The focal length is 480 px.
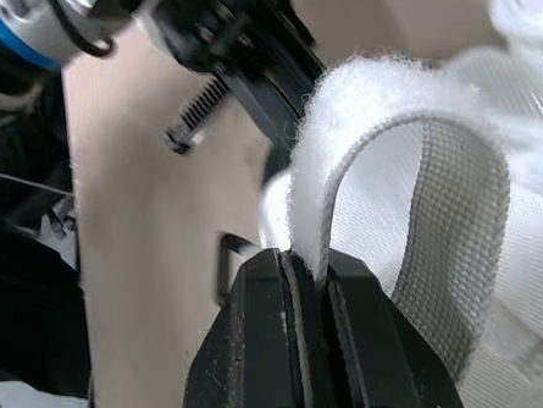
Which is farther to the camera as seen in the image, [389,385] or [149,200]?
[149,200]

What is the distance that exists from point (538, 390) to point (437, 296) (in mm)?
34

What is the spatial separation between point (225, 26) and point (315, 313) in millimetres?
124

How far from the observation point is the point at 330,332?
0.220 ft

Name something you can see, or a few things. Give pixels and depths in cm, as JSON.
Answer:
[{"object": "strap", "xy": [438, 203], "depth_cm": 8.2}]

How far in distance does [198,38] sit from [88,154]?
22.4 cm

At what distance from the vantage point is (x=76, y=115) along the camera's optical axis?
1.295 feet

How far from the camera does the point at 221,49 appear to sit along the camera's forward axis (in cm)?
16.9

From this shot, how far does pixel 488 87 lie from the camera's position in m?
0.161

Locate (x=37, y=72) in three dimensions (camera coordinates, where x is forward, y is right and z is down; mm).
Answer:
(264, -132, -74)

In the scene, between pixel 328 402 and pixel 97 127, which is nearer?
pixel 328 402

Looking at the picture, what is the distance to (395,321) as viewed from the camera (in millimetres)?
67

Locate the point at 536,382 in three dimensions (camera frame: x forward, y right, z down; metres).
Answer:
(0.097, 0.054, 0.037)

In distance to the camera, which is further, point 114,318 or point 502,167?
point 114,318

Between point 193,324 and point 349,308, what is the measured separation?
0.595 feet

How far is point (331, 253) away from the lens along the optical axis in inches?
3.18

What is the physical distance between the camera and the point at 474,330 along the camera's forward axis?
83 mm

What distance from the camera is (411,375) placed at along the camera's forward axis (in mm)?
61
